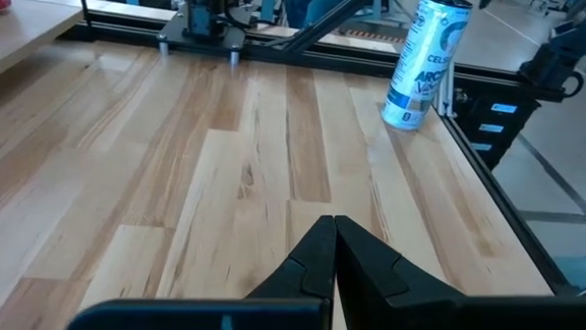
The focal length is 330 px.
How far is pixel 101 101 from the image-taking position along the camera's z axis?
0.394 metres

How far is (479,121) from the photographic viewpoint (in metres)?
0.602

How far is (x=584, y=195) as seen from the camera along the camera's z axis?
180.8 cm

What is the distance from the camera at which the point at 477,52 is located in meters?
2.965

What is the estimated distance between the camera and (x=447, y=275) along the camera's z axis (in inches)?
10.42

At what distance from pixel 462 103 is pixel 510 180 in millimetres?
1553

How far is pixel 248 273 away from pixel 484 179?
0.971 feet

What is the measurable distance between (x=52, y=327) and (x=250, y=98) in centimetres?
32.3

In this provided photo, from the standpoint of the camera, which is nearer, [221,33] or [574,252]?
[221,33]

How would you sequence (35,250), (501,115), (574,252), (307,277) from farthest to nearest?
(574,252) > (501,115) > (35,250) > (307,277)

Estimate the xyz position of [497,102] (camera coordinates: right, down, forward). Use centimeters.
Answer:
(37.1, -11.3, 58.2)

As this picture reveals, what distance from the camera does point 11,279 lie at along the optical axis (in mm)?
220

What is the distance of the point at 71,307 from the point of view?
21.1 cm

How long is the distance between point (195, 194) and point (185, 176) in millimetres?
25

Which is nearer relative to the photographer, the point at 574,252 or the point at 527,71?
the point at 527,71

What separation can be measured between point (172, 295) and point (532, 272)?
299 mm

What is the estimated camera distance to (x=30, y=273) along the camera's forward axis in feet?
0.736

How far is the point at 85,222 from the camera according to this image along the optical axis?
26.1 cm

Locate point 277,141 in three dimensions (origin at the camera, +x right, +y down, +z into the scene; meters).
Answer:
(-0.018, -0.027, 0.379)

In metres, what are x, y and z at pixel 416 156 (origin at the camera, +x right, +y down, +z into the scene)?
(0.150, -0.010, 0.394)

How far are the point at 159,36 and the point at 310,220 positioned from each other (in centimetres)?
38.3

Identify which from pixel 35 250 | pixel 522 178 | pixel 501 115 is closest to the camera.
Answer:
pixel 35 250

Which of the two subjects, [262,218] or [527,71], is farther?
[527,71]
